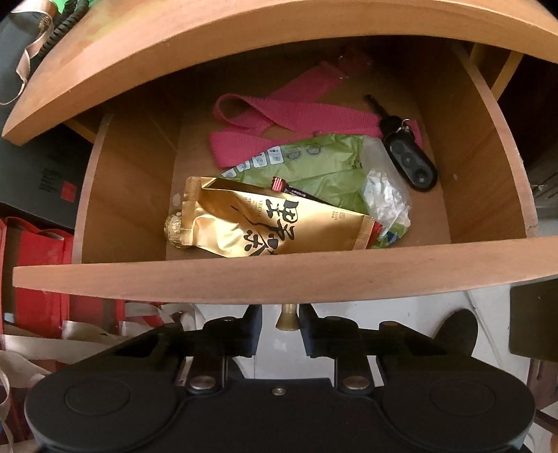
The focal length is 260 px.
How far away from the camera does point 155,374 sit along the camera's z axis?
0.05 metres

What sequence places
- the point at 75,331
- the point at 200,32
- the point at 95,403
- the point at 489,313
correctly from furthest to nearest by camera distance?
1. the point at 489,313
2. the point at 75,331
3. the point at 200,32
4. the point at 95,403

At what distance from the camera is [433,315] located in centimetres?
39.7

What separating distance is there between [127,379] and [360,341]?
0.234ft

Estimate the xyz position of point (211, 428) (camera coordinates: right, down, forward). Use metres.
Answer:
(-0.013, 0.036, 0.038)

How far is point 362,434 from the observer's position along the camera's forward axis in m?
0.04

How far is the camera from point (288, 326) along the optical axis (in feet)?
0.37

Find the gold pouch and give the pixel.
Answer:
(251,223)

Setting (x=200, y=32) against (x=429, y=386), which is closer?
(x=429, y=386)

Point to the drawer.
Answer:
(279, 279)

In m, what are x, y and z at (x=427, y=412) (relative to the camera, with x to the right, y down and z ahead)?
(0.031, 0.036, 0.038)

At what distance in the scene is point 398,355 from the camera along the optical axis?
64 mm

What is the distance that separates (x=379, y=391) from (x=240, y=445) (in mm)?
34

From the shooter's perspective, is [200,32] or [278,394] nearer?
[278,394]

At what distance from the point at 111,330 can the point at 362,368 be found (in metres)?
0.37

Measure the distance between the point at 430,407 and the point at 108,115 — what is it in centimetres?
29.6

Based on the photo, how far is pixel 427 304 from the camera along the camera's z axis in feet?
1.33

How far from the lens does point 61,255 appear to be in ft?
0.88

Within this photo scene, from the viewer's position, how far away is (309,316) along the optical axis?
10.2 centimetres
